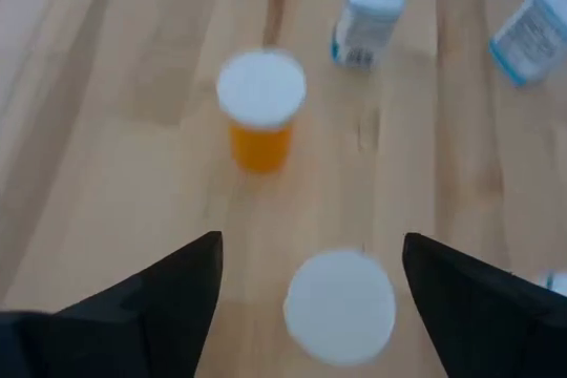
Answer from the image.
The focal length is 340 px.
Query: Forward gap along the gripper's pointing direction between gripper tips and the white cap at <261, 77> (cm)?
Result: 8.3 cm
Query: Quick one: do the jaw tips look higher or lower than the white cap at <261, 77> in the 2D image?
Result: lower
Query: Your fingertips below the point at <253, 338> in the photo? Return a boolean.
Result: false
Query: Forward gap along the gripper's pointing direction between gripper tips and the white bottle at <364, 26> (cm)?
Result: 15.2 cm
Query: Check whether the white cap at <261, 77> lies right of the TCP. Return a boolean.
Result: false
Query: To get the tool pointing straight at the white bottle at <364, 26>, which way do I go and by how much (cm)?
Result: right: 4.0 cm, then up: 8.2 cm
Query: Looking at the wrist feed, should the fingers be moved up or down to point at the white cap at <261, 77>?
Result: up
